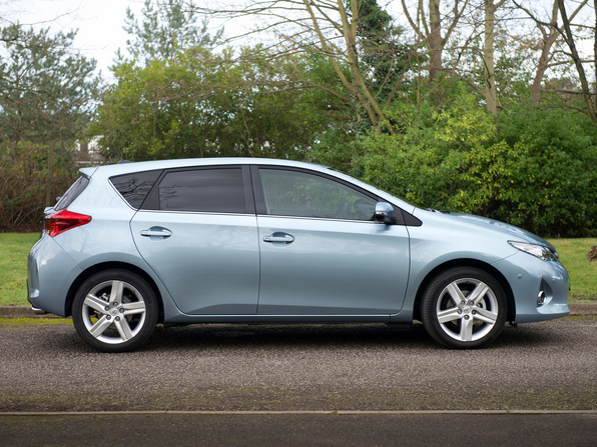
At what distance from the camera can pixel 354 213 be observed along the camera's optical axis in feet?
19.7

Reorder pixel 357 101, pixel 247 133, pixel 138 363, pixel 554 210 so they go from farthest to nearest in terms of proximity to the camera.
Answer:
pixel 247 133, pixel 357 101, pixel 554 210, pixel 138 363

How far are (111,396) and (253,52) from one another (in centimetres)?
1535

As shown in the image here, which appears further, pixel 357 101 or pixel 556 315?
pixel 357 101

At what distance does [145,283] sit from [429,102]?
617 inches

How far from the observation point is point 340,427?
3.91 meters

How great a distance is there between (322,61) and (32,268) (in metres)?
18.0

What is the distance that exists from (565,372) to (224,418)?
107 inches

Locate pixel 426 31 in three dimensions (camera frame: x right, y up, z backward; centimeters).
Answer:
(390, 588, -2047)

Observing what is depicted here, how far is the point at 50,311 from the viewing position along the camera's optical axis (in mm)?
5887

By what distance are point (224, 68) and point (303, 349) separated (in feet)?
58.3

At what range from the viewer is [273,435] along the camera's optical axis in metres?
3.78

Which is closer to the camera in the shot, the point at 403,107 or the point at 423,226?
the point at 423,226

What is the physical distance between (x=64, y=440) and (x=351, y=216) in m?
3.15

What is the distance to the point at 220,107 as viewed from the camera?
25.0 metres

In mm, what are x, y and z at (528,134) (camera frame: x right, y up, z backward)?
(5722, 2219, -16672)

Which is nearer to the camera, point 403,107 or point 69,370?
point 69,370

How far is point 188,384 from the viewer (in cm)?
491

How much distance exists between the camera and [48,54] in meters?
18.8

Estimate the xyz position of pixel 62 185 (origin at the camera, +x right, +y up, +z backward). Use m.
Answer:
(-7.15, 1.15, -20.31)

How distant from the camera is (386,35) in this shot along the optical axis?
19.3 metres

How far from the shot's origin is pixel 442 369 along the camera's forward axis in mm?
5301

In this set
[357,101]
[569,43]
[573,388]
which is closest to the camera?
[573,388]
